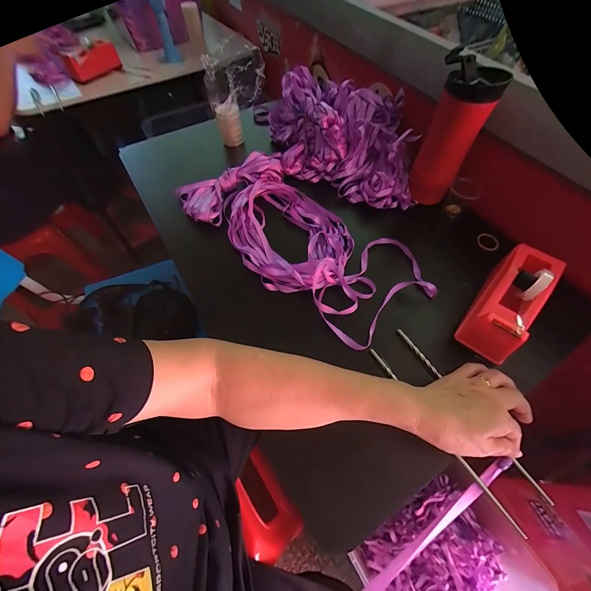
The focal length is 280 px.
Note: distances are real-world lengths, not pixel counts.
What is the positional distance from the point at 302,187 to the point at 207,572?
620mm

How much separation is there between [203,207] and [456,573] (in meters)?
0.832

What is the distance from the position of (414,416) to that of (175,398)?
23.4cm

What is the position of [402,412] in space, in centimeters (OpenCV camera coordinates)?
(10.5, 11.6, 27.4)

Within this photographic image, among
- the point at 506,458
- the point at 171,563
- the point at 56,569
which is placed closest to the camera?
the point at 56,569

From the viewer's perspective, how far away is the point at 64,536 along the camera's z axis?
18.6 centimetres

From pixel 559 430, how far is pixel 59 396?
851 millimetres

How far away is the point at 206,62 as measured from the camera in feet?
1.598

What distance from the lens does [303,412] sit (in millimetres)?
288

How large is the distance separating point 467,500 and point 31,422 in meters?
0.381

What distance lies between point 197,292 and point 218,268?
9.6cm

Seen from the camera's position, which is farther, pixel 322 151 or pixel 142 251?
pixel 142 251

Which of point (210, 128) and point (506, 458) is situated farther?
point (210, 128)

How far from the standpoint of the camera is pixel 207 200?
49.7 centimetres

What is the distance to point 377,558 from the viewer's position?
22.39 inches

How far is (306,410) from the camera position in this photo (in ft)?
0.934

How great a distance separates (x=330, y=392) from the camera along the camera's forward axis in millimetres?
281

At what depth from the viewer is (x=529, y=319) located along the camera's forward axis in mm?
331

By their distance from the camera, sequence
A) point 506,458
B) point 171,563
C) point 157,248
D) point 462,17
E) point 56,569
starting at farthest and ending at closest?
point 157,248 → point 462,17 → point 506,458 → point 171,563 → point 56,569

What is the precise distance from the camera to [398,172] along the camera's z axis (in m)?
0.510

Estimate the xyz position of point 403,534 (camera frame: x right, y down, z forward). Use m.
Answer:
(0.222, 0.492, 0.571)

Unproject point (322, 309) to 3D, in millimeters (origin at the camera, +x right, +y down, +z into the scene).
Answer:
(37, 20, 387)

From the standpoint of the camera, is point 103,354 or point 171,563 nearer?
point 103,354
